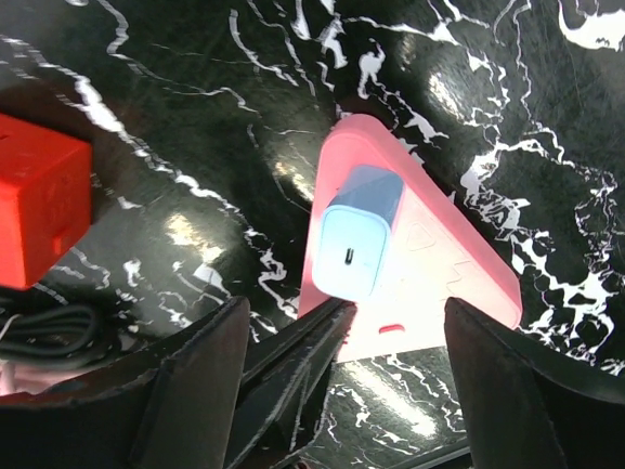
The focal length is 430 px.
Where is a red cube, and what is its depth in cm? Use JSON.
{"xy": [38, 196], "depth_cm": 18.8}
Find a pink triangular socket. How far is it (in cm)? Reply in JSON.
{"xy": [455, 261], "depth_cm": 20.4}
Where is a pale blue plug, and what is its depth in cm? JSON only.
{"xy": [357, 233], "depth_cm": 15.8}
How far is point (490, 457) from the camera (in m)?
0.102
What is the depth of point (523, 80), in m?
0.197
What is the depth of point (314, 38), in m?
0.190
